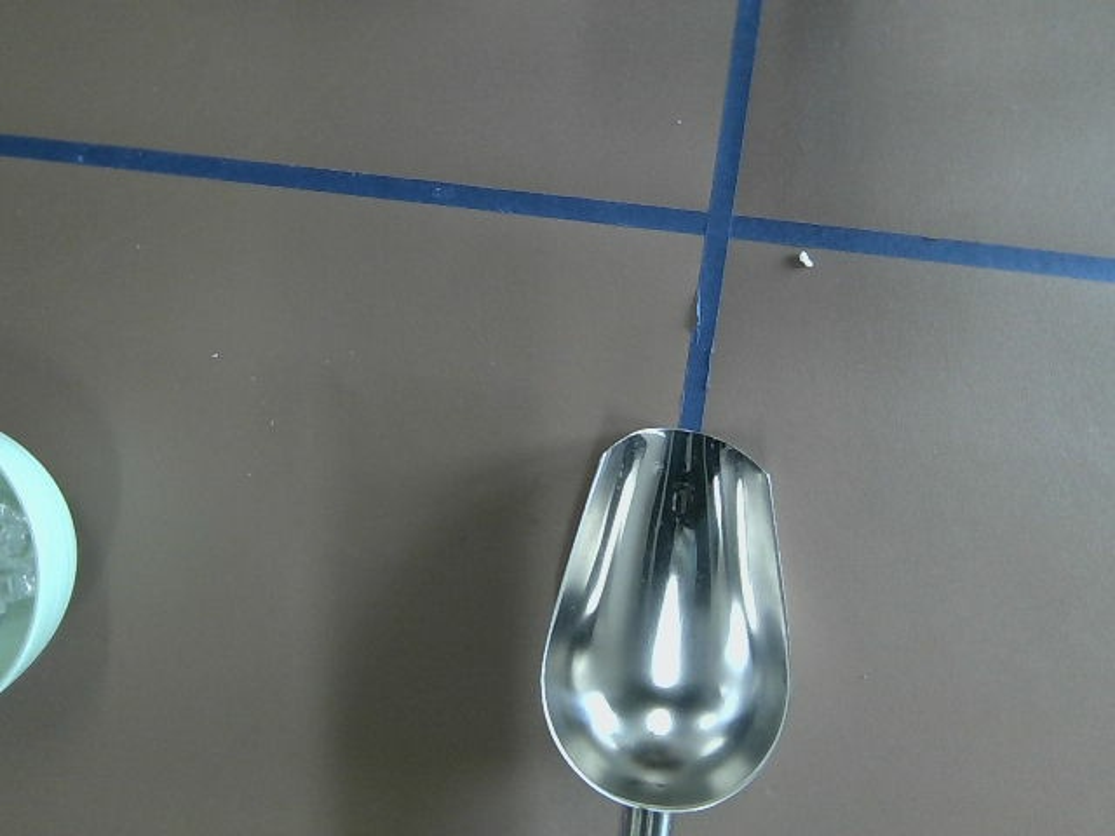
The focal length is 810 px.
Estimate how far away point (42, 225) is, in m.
0.37
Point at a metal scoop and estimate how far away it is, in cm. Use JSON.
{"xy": [668, 662], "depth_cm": 33.0}
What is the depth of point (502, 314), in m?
0.35
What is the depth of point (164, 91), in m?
0.36
